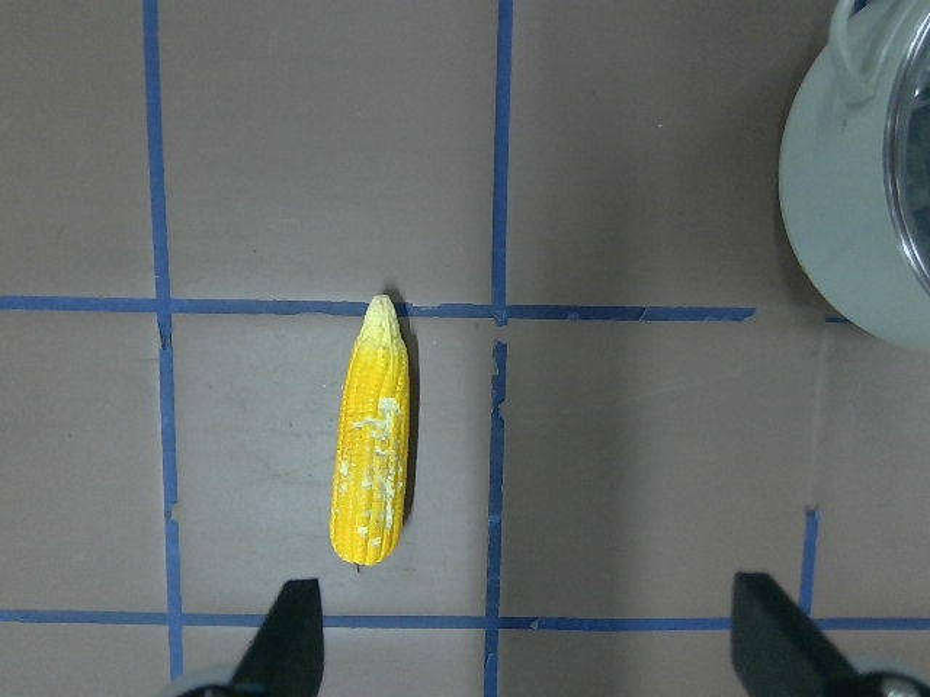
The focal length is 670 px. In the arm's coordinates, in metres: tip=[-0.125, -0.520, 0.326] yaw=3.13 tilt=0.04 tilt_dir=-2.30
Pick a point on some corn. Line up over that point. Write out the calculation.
Corn: at (371, 449)
Spot straight below the gripper: (478, 391)
Gap right in the image ≈ -0.074 m
Gap up in the image ≈ -0.030 m
Image right, in the arm's axes = (cos(yaw), sin(yaw)) = (cos(3.13), sin(3.13)) = (-1.000, 0.012)
Image up, in the arm's axes = (-sin(yaw), cos(yaw)) = (-0.012, -1.000)
Move = gap right × image right + gap up × image up = -0.074 × (-1.000, 0.012) + (-0.030) × (-0.012, -1.000) = (0.074, 0.029) m
New position = tip + move = (-0.125, -0.520) + (0.074, 0.029) = (-0.051, -0.491) m
Distance to move = √(0.074² + 0.029²) = 0.079 m
Lined up before moving (within 0.02 m)? 0.079 ≥ 0.02, so no
